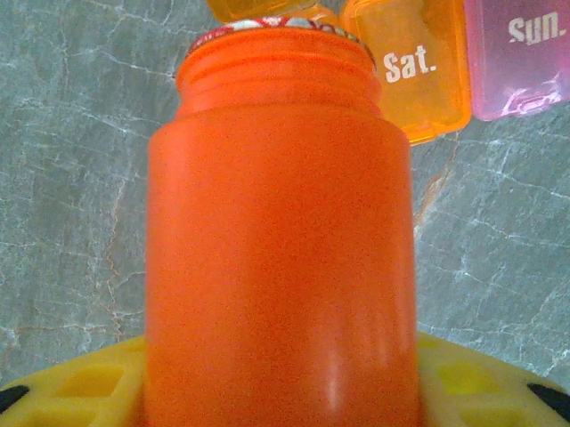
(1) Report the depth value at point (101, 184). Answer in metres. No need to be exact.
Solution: Its depth is about 0.13 metres.
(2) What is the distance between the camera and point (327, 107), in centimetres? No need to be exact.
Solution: It's about 6 centimetres away.
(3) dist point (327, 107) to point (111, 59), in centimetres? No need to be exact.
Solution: roughly 9 centimetres
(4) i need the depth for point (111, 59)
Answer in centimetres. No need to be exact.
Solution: Point (111, 59) sits about 11 centimetres away.
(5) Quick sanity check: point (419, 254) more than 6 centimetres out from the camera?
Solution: yes
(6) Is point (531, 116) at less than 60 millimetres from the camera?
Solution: no
